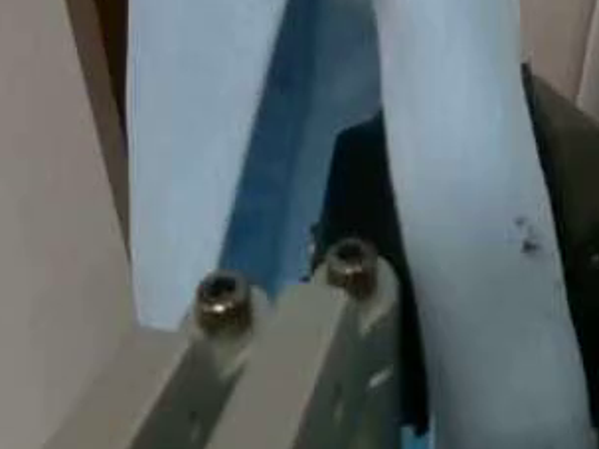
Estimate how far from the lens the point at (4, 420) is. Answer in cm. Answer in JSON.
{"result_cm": 44.5}
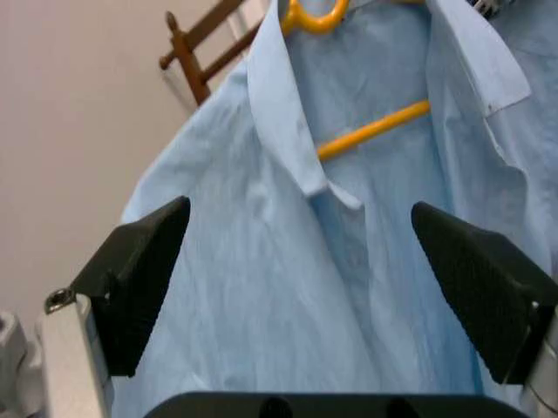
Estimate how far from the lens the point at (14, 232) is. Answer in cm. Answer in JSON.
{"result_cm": 44.5}
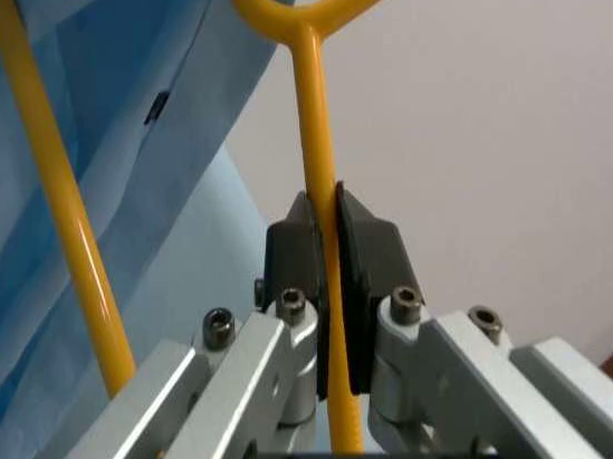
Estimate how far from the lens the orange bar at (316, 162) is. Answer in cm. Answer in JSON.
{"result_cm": 12.8}
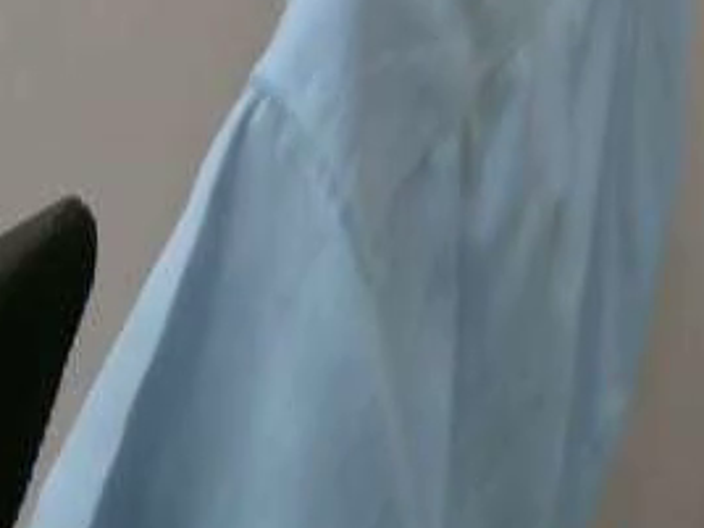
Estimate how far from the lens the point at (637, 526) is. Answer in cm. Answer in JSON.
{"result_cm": 71.6}
